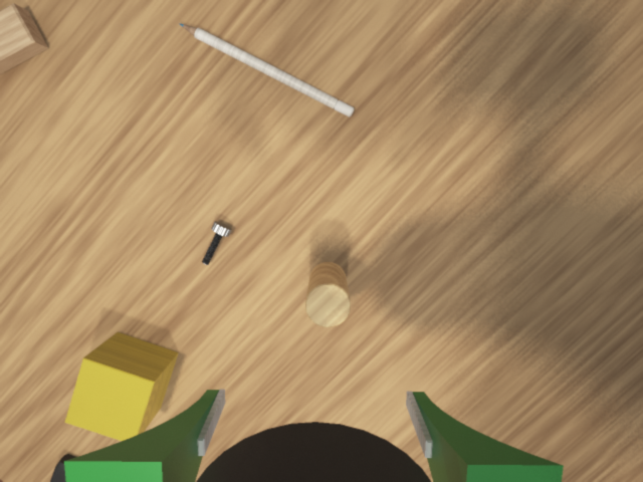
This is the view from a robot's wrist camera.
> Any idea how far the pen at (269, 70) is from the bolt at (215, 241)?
12.9cm
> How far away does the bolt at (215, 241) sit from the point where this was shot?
32.5cm
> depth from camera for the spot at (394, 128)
32.0cm
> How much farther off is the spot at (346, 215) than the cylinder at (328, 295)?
6.0cm
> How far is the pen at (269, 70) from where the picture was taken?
30.8cm
